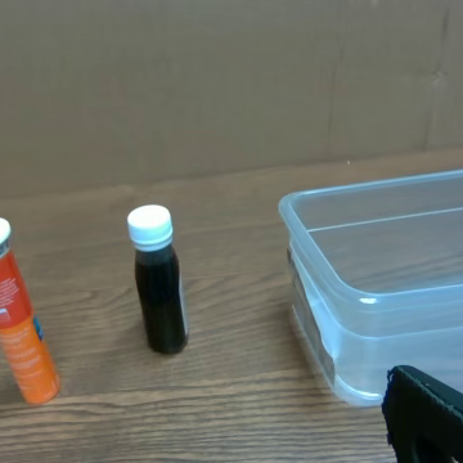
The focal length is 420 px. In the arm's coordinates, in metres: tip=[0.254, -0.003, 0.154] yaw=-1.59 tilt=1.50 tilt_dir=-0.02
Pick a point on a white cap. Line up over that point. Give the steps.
White cap: at (149, 217)
Going straight down, the gripper lands: below the image
Offset right in the image ≈ -0.027 m
Offset up in the image ≈ 0.182 m
Image right, in the arm's axes = (cos(yaw), sin(yaw)) = (cos(-1.59), sin(-1.59)) = (-0.019, -1.000)
Image up, in the arm's axes = (-sin(yaw), cos(yaw)) = (1.000, -0.019)
Move = offset right × image right + offset up × image up = -0.027 × (-0.019, -1.000) + 0.182 × (1.000, -0.019) = (0.183, 0.024) m
Goal = tip + move = (0.254, -0.003) + (0.183, 0.024) = (0.437, 0.021) m
Distance to move = √(0.183² + 0.024²) = 0.185 m
Lined up before the move (within 0.02 m)? 0.185 ≥ 0.02, so no
